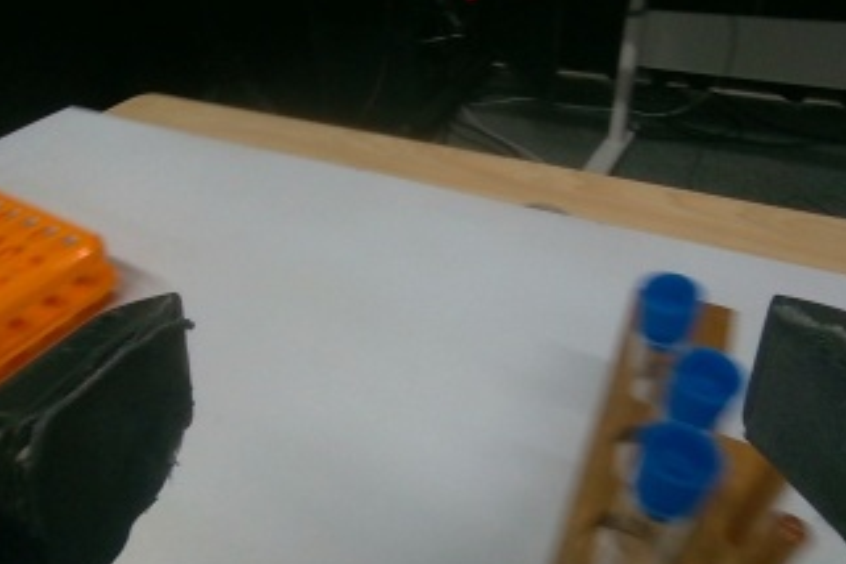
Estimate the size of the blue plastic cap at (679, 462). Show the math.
Actual span: about 1.9 cm
Endpoints: (674, 516), (684, 425)
Span in pixels = sqrt((684 - 674)^2 + (516 - 425)^2) = 92 px
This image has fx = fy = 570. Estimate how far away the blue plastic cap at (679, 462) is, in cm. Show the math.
Distance = focal length * actual span / span in pixels = 570 * 1.9 / 92 = 11.8 cm
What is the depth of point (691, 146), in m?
1.69
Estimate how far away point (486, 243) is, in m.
0.39
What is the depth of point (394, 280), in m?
0.36
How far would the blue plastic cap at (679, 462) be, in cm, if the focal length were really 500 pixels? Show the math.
Distance = focal length * actual span / span in pixels = 500 * 1.9 / 92 = 10.3 cm
